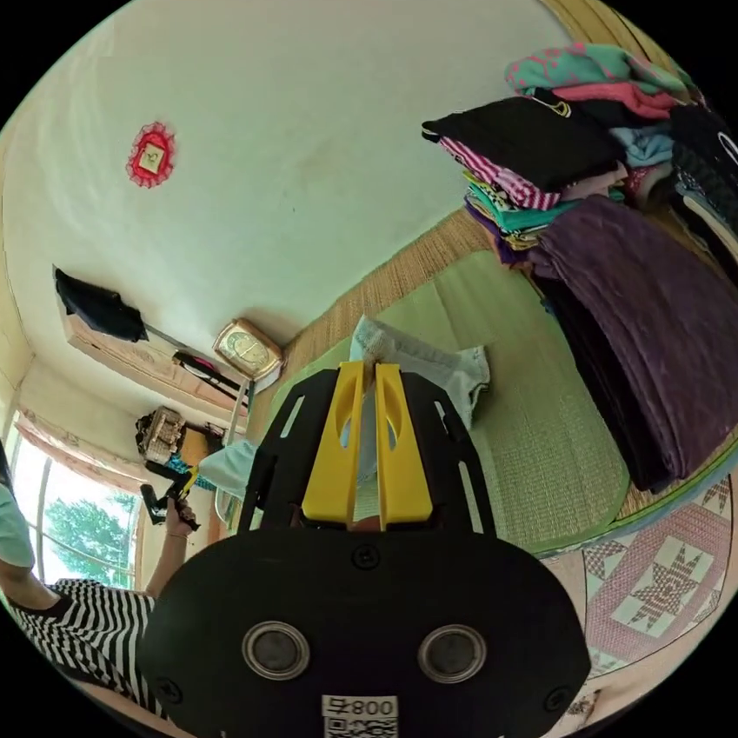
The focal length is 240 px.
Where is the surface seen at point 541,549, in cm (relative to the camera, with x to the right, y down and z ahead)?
(23.5, 24.3, 22.4)

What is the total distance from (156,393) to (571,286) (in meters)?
2.467

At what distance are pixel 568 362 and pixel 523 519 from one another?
0.805ft

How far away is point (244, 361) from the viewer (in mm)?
1166

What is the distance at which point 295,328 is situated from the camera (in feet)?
3.597

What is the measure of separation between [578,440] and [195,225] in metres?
1.170

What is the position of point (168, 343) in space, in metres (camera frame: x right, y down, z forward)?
(-1.168, -0.148, 1.129)

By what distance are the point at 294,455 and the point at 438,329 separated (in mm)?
514

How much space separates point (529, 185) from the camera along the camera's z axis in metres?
0.255

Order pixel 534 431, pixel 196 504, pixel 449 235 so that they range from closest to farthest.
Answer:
1. pixel 534 431
2. pixel 449 235
3. pixel 196 504

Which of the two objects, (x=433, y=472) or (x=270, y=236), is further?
(x=270, y=236)

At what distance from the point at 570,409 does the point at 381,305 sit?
58.8 cm

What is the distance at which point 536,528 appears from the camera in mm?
245

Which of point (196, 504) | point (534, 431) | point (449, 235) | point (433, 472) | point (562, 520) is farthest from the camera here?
point (196, 504)

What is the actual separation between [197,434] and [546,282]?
2637 millimetres

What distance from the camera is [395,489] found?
65 millimetres

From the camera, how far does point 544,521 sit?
24.1cm

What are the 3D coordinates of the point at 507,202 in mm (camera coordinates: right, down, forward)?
(238, -286, 321)

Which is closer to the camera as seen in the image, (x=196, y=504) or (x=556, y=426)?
(x=556, y=426)

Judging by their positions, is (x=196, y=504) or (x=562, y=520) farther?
(x=196, y=504)

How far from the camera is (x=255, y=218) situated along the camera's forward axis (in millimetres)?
674

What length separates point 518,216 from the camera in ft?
1.097

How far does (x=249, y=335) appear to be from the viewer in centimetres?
103.5
